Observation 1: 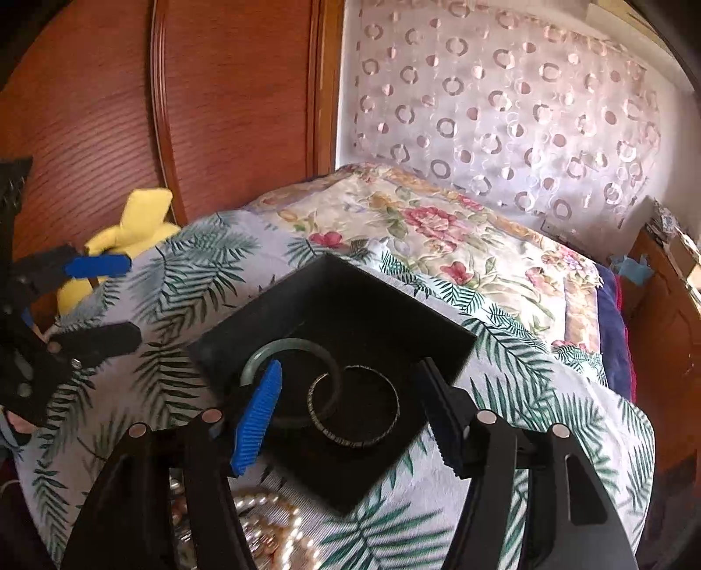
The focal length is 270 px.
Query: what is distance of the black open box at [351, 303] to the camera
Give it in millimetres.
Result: 197 millimeters.
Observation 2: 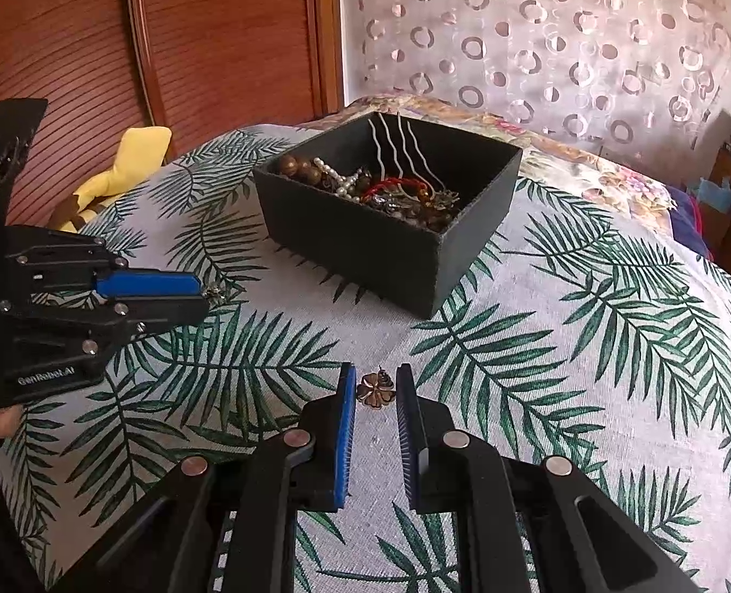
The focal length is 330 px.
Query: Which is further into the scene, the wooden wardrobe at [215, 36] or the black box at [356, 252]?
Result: The wooden wardrobe.
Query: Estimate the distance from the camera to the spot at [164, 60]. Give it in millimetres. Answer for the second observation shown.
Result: 594 millimeters.
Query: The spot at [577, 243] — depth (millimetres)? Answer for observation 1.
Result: 1351 millimeters.
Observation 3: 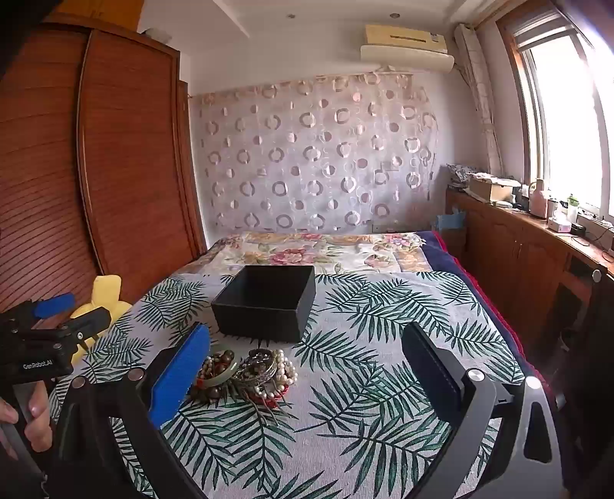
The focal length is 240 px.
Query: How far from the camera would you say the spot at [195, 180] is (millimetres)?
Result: 2176 millimeters.
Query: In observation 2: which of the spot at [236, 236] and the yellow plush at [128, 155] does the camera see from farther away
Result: The yellow plush at [128, 155].
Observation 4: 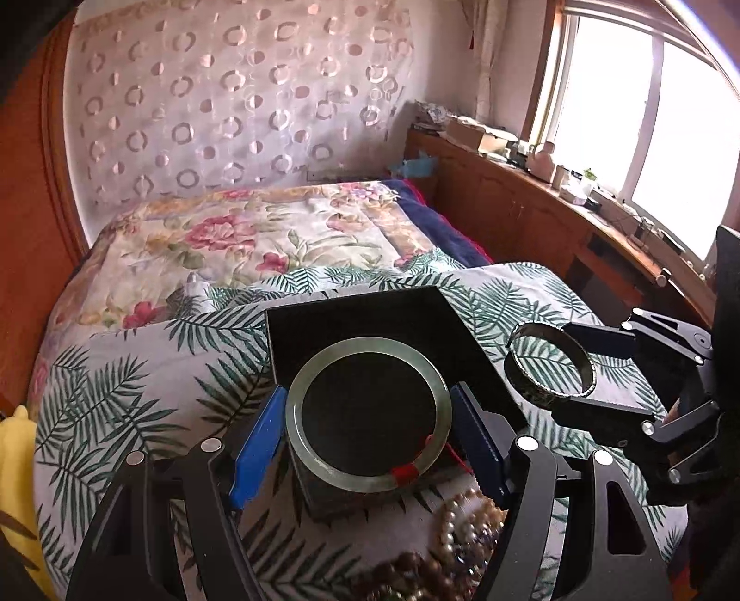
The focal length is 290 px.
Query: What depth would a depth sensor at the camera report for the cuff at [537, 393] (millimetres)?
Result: 109 millimeters.
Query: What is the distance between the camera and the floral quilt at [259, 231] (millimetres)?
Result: 879 millimeters.
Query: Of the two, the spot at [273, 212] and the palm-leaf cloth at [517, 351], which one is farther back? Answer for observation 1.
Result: The spot at [273, 212].
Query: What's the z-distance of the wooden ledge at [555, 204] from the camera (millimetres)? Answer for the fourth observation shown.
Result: 1026 millimeters.
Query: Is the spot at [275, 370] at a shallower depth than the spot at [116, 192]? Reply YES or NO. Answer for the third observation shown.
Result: YES.
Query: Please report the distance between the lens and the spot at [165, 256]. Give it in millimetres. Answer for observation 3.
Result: 1150 millimeters.
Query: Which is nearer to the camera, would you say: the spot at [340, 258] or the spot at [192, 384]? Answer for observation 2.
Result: The spot at [192, 384].
